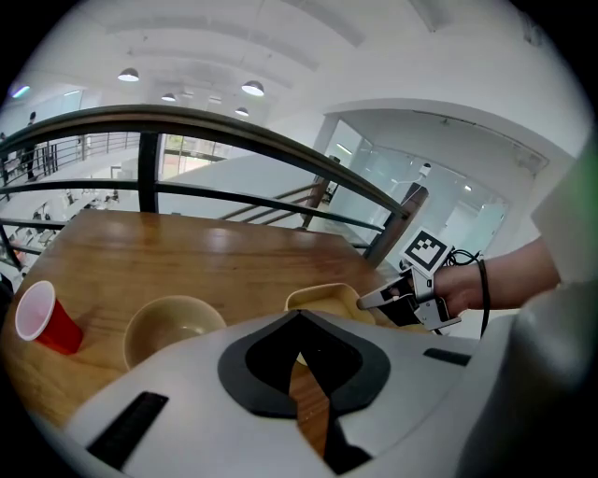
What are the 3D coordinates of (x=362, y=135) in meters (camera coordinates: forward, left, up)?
(2.886, -1.625, 2.637)

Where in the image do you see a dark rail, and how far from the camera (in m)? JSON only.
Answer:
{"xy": [233, 140], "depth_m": 0.344}

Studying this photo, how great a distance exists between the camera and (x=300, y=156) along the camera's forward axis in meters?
0.444

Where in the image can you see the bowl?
(174, 326)

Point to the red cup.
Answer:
[45, 320]

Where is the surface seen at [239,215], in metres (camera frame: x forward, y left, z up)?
(1.983, 0.849, 0.376)

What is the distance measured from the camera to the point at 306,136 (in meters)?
2.875

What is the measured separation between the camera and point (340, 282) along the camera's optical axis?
14.41 inches

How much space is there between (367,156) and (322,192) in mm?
2489

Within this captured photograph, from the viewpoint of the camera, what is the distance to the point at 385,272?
237.3cm

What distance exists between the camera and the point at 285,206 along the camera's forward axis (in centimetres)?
58.2

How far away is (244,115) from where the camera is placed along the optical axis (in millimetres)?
4374

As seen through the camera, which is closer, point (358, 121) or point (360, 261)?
point (360, 261)

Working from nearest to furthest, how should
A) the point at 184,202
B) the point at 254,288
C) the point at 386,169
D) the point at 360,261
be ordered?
the point at 254,288, the point at 360,261, the point at 184,202, the point at 386,169

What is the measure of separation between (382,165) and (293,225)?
282.1 cm

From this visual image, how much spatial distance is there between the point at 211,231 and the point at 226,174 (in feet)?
5.421

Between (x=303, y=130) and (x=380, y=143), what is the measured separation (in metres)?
2.053

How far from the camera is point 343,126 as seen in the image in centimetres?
278.7

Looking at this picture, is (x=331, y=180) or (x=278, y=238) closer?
(x=278, y=238)

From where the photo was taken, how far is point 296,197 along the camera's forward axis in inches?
85.70
